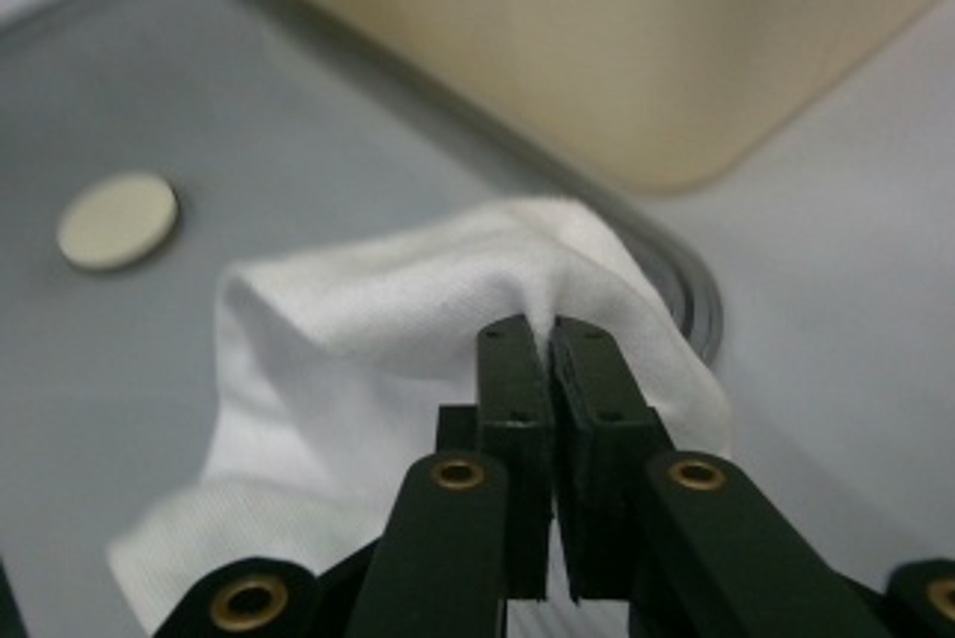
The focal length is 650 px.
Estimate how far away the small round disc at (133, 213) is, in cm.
18.1
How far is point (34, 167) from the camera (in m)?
0.217
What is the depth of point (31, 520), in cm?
14.4
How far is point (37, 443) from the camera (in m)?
0.155
